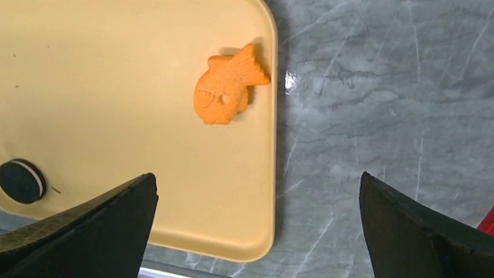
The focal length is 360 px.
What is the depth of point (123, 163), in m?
0.31
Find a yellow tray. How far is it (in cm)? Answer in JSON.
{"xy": [89, 66], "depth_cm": 27.4}
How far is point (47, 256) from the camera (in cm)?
7.7
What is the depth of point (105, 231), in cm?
10.4
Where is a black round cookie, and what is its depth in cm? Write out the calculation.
Location: (20, 178)
Opposite edges: (12, 161), (32, 202)
Span in pixels = √((32 − 12)² + (202 − 161)²) = 46 px
Actual span ≈ 4.3 cm
Depth = focal length × actual span / span in pixels = 360 × 4.3 / 46 = 33.7 cm
